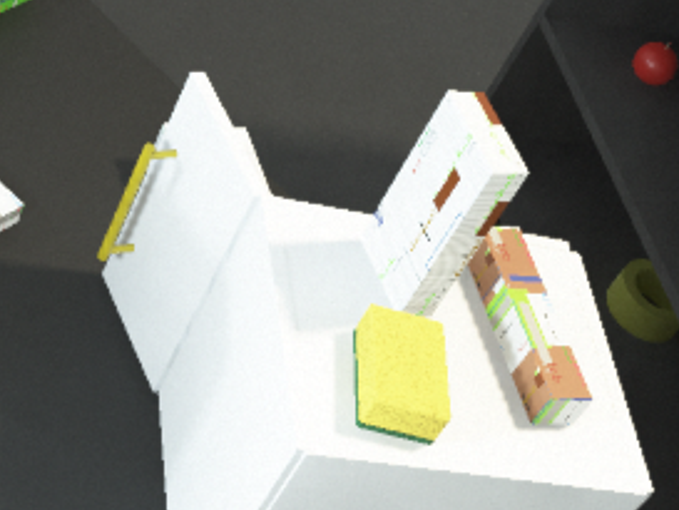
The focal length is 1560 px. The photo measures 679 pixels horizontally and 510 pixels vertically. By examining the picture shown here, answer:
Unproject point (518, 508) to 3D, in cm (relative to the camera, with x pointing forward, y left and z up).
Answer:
(128.5, -14.8, -21.0)

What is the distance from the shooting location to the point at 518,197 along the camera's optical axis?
2.289 meters

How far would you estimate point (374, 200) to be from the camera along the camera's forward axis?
292.7cm

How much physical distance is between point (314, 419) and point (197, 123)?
348mm

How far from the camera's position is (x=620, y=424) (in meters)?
1.340

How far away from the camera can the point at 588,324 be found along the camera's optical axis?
141.2cm

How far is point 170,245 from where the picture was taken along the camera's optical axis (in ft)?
4.883

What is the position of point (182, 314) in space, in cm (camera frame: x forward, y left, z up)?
(147.8, 14.8, -5.7)

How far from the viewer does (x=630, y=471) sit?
1.307m

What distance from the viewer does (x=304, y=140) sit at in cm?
296.3

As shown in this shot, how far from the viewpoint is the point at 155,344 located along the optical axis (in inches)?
60.25
